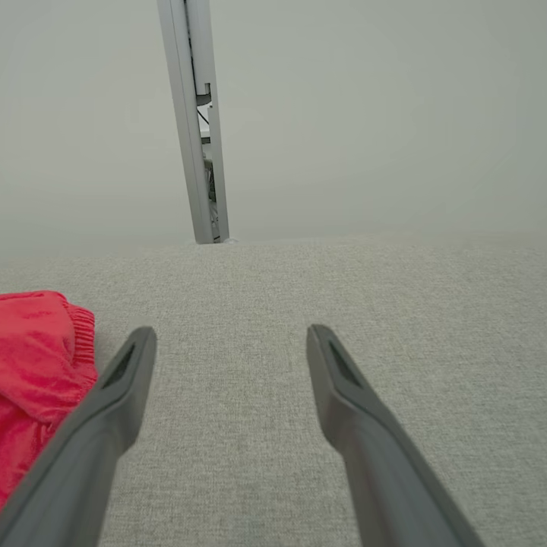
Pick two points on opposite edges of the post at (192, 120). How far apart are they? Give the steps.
Real size ≈ 7.0 cm
Edge pixels: (176, 122), (219, 118)
Apparent size = √((219 − 176)² + (122 − 118)²) = 43 px
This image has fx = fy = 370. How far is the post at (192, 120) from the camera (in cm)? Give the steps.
Depth = focal length × real size ÷ apparent size = 370 × 7.0 ÷ 43 = 60.2 cm
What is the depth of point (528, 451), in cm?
17.6
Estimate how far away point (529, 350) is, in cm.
23.4
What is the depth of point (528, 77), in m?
0.541
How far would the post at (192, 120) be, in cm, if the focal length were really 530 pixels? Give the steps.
Depth = focal length × real size ÷ apparent size = 530 × 7.0 ÷ 43 = 86.3 cm
